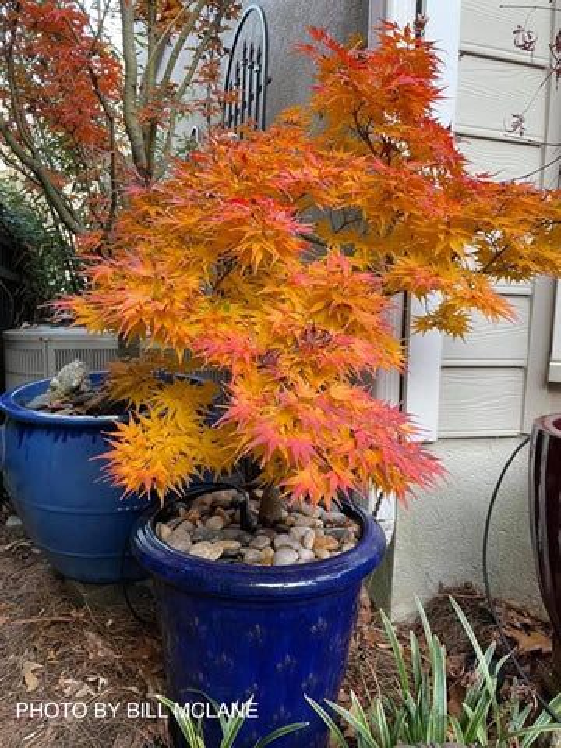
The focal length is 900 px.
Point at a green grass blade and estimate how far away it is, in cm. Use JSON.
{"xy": [396, 652], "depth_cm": 157.8}
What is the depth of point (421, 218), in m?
1.643
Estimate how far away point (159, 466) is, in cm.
149.9
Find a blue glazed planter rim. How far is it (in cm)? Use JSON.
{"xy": [259, 575], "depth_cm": 148.3}
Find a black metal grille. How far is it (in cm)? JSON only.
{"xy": [248, 72], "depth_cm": 311.4}
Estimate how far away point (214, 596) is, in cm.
149.2
